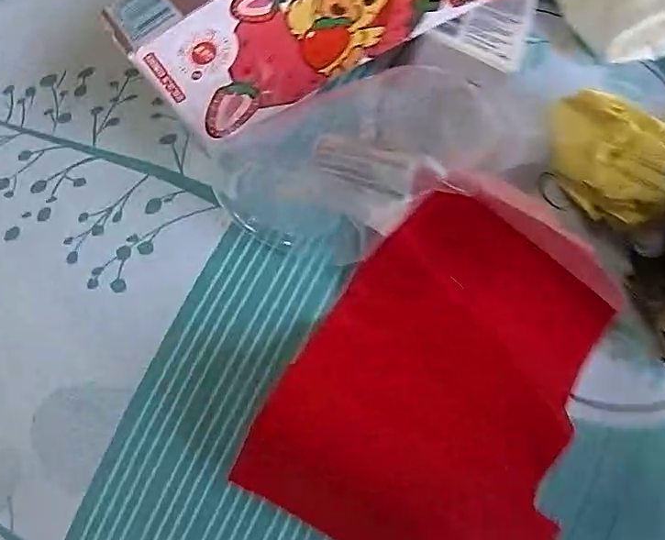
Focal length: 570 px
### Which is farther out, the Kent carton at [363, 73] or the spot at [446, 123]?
No Kent carton in view, so I can't say.

### Can you tell how far the spot at [313, 18] is from the camera, in cm? A rough figure will do.
The scene depth at the spot at [313, 18] is 15 cm.

### Give the depth of the spot at [110, 334] relative to the camera. [cm] A rough figure will do.
The camera is separated from the spot at [110, 334] by 15 cm.

